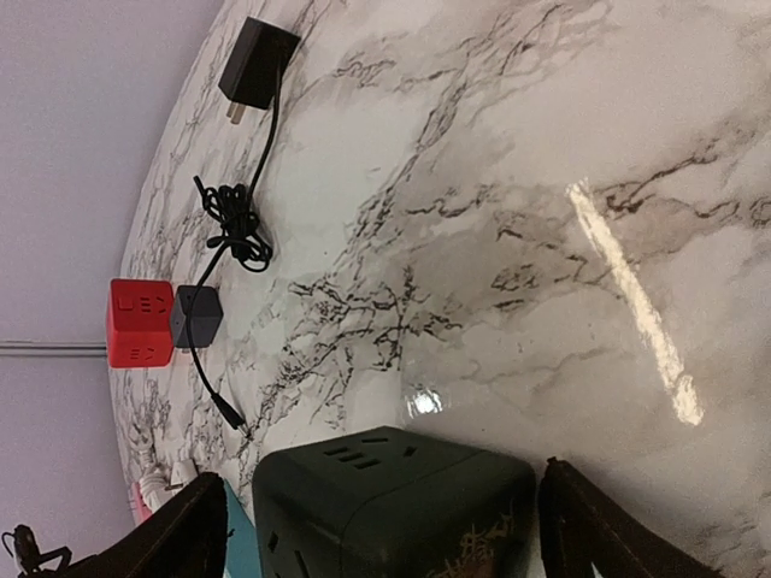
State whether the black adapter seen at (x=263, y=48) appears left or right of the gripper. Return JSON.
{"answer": "left"}

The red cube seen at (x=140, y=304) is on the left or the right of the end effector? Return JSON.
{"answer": "left"}

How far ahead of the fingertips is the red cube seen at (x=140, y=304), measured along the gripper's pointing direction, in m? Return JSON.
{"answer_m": 0.223}

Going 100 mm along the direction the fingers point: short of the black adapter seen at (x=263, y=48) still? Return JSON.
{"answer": true}

